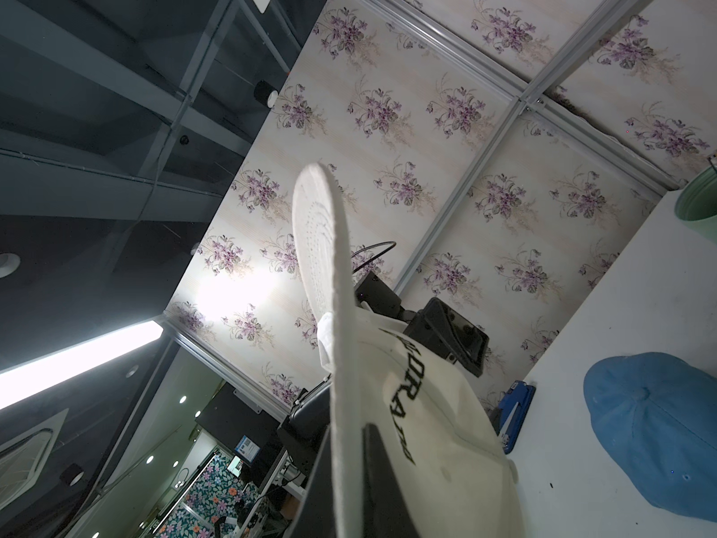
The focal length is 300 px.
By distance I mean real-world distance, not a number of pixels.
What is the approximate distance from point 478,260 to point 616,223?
1.093ft

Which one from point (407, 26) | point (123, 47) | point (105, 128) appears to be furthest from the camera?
point (105, 128)

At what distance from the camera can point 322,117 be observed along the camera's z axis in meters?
0.812

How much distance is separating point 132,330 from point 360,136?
0.763 m

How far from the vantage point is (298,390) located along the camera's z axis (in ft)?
2.932

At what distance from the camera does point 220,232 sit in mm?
866

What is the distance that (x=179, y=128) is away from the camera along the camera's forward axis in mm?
2374

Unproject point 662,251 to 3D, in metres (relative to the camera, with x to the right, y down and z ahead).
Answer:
(0.610, -0.033, 0.631)

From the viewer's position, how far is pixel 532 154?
776mm

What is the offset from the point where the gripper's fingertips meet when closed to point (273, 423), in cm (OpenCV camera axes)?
(-27.8, 42.3, 88.5)

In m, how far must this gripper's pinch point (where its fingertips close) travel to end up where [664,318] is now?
0.698

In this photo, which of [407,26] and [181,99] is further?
[181,99]

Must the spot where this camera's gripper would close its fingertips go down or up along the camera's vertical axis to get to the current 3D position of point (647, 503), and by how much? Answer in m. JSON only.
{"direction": "down", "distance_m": 0.239}

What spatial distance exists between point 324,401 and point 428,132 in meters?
0.657

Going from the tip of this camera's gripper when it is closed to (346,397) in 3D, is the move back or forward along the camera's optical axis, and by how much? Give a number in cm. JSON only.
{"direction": "back", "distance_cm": 2.3}

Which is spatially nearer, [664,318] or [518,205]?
[664,318]

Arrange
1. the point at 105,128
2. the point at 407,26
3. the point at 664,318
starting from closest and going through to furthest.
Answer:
the point at 664,318
the point at 407,26
the point at 105,128

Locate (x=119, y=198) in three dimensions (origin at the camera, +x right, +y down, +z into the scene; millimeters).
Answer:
(-1798, -494, 2188)

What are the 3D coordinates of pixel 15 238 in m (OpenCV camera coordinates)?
(-2.251, -0.185, 1.887)

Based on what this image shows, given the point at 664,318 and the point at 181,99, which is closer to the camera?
the point at 664,318

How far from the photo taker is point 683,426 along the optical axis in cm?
33.8

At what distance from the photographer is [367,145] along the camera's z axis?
32.01 inches

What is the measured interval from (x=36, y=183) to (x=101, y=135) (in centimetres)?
81.9

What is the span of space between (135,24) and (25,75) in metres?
0.775

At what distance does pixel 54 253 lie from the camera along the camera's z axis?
2.134m

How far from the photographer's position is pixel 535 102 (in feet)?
2.389

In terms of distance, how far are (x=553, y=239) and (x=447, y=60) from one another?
504mm
